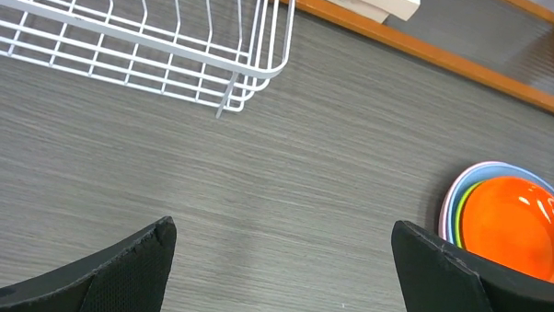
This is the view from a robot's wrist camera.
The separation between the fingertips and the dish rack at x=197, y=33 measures 11.7 in.
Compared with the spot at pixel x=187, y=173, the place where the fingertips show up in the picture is lower.
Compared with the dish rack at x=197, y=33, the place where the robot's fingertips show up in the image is lower.
